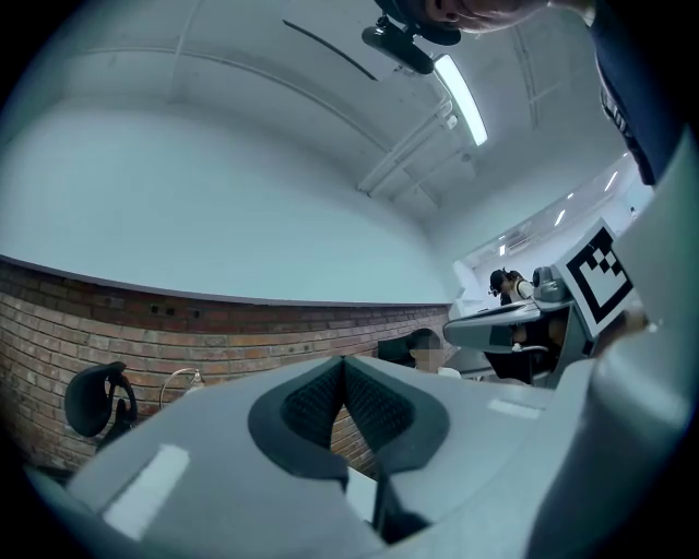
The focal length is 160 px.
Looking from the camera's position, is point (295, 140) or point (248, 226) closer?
point (248, 226)

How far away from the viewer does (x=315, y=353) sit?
2.835 ft

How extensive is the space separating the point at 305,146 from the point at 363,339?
6.370 ft

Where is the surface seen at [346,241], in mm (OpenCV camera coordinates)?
(9, -272, 1238)

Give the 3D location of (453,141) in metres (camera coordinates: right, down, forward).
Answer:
(1.362, -1.719, 1.505)

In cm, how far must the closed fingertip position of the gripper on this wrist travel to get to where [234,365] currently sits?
77.5

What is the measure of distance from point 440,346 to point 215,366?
114.8cm

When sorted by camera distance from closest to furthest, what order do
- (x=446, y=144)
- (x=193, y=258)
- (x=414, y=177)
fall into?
(x=193, y=258) → (x=446, y=144) → (x=414, y=177)

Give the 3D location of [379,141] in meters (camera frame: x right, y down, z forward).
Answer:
(0.403, -1.620, 1.615)

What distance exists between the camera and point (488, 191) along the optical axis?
2.055 metres

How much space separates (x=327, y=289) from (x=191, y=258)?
681mm

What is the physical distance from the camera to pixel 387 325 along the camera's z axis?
1340 millimetres

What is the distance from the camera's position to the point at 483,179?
2.101 meters

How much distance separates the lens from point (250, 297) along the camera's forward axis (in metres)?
0.652

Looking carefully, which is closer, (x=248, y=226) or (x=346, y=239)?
(x=248, y=226)

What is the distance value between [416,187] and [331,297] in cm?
229.8

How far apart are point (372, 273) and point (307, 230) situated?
1.950ft

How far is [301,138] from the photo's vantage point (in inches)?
55.01

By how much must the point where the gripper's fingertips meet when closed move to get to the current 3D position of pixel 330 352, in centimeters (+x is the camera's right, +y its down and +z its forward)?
(-9.8, 38.9, 81.6)

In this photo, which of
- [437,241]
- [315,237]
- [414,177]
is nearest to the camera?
[315,237]

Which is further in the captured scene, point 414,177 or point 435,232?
point 435,232

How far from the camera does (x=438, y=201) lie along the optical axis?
105.76 inches

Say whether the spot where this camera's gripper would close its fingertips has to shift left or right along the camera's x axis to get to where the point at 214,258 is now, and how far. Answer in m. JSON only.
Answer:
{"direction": "left", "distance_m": 0.574}

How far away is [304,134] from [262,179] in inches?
36.83

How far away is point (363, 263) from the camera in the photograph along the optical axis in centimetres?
125.8

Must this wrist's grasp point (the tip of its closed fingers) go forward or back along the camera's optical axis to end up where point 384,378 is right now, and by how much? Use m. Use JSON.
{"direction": "back", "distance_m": 0.032}

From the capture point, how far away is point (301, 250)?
934mm
